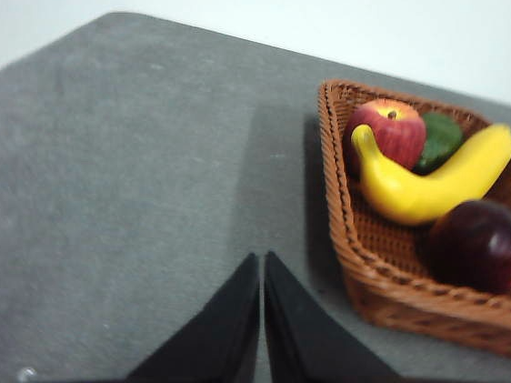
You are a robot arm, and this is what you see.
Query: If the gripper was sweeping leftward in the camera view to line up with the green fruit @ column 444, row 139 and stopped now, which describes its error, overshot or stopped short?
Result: overshot
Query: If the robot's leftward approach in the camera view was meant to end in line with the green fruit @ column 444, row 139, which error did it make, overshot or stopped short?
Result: overshot
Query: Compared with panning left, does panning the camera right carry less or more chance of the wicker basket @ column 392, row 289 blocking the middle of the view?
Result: more
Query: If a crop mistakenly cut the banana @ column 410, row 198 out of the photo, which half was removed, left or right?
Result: right
